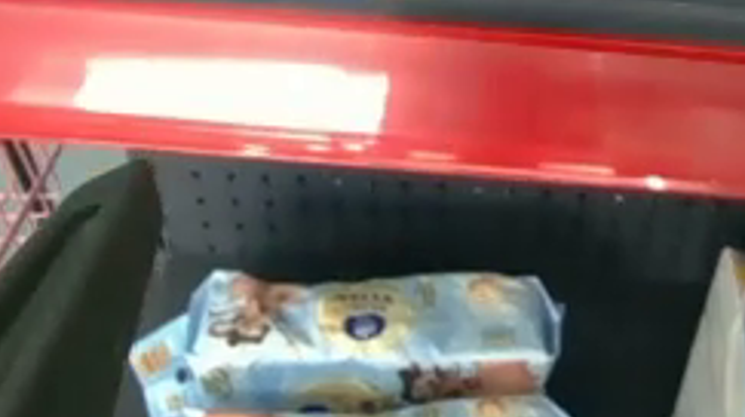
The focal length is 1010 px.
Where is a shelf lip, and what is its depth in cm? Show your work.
Position in the image: (271, 81)
Edges: (518, 178), (530, 29)
Size in the image = √((530 - 518)² + (178 - 29)²) = 149 px
Physical size ≈ 3.9 cm
Depth = focal length · physical size / size in the image = 1010 · 3.9 / 149 = 26.4 cm
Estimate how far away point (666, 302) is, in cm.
71.8
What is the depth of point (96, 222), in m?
0.111
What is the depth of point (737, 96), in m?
0.261
